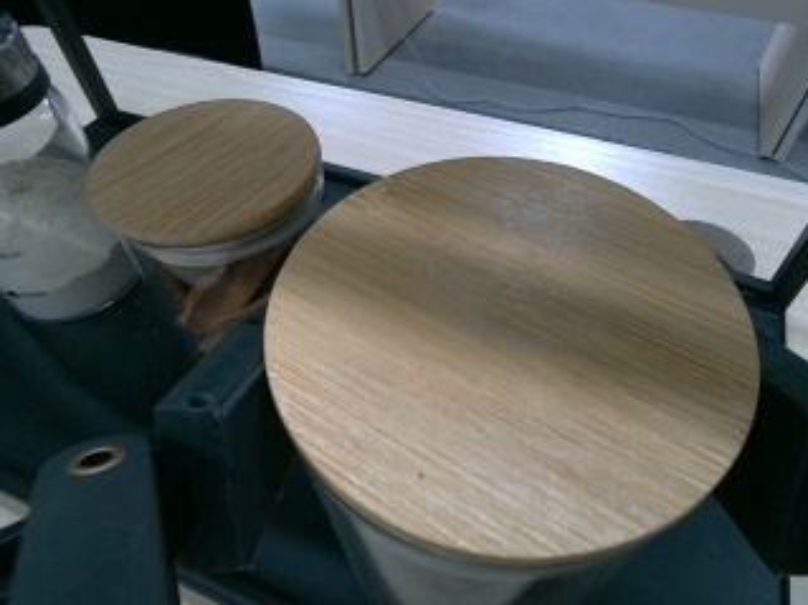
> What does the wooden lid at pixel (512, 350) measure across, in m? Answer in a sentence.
Side to side, the width of the wooden lid at pixel (512, 350) is about 0.06 meters.
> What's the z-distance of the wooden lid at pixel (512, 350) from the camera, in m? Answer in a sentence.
The z-distance from the camera to the wooden lid at pixel (512, 350) is 0.06 meters.
